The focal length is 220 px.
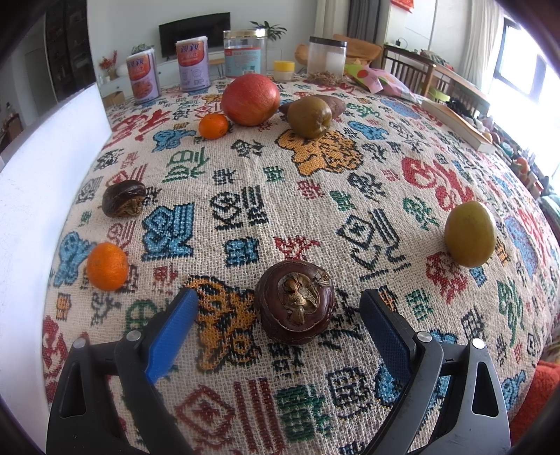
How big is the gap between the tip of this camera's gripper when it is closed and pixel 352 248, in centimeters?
5.6

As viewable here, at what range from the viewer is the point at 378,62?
1.59 metres

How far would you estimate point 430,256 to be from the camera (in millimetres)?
138

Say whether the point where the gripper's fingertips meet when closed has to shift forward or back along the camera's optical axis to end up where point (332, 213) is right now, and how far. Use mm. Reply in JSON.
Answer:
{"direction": "forward", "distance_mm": 27}

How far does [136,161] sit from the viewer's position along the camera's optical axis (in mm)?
199

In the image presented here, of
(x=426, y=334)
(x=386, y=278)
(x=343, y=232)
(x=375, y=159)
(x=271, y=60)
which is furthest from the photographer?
(x=271, y=60)

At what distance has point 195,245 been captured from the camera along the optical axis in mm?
138

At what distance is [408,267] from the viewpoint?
13.2cm

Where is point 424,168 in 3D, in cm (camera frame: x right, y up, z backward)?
(18.2, 7.8, -21.4)

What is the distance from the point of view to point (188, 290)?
0.341 feet

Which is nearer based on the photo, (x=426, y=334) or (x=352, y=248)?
(x=426, y=334)

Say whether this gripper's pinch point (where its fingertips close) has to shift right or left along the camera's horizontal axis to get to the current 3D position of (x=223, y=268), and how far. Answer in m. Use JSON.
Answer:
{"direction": "left", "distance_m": 0.033}

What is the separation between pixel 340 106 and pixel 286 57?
270.5 centimetres

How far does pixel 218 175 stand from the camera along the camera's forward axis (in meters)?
0.18

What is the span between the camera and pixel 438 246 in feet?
0.47

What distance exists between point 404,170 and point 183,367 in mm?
263

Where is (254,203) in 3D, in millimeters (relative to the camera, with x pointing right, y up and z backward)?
(-17, 21, -160)

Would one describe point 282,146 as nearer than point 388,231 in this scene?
No

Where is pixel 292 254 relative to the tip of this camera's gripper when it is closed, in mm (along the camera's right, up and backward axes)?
(10, 20, -5)

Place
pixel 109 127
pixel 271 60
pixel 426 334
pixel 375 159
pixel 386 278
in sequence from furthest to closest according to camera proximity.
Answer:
pixel 271 60 → pixel 109 127 → pixel 375 159 → pixel 386 278 → pixel 426 334

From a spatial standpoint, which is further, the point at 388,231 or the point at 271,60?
the point at 271,60

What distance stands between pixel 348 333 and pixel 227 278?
77 millimetres

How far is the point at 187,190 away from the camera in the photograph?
0.548ft

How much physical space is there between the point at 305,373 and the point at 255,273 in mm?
65

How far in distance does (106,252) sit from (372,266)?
17.2 cm

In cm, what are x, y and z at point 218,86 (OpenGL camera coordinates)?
(-12.4, 30.7, -36.9)

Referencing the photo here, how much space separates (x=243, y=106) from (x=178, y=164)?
9.4 cm
